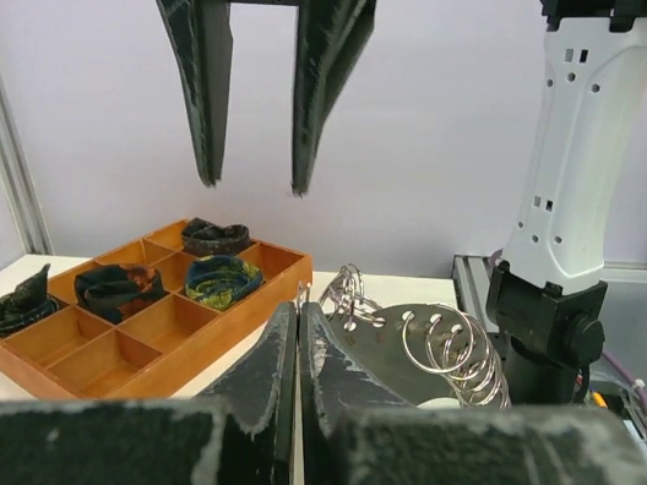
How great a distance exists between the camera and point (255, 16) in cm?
64.4

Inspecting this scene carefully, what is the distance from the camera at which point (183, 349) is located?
0.49m

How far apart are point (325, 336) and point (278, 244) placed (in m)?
0.68

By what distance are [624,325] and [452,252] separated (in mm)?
249

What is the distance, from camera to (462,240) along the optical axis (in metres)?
0.75

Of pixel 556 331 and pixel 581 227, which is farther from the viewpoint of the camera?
pixel 556 331

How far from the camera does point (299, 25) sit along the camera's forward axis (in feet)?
0.47

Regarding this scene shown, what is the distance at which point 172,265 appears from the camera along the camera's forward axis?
0.67 meters

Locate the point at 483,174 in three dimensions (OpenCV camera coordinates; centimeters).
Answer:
(23.0, -9.8, 69.9)

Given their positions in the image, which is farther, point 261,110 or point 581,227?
point 261,110

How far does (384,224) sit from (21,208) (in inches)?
24.22

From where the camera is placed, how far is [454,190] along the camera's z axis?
0.71 meters

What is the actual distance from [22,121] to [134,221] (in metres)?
0.23

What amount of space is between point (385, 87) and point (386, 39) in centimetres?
6.1

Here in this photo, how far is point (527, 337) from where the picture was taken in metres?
0.39

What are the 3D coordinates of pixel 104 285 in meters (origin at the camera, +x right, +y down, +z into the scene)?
(-0.262, 0.052, 0.561)

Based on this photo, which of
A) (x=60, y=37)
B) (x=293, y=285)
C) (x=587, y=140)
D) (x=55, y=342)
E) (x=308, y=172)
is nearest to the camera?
(x=308, y=172)

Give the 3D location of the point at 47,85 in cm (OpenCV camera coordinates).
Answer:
(-42.8, -24.4, 72.3)

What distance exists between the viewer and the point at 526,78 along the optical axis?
0.64 metres

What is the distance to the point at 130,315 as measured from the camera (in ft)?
1.77

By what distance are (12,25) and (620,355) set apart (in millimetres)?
922

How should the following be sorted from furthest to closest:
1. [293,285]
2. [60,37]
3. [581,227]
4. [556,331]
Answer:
1. [60,37]
2. [293,285]
3. [556,331]
4. [581,227]

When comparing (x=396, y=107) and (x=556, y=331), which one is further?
(x=396, y=107)
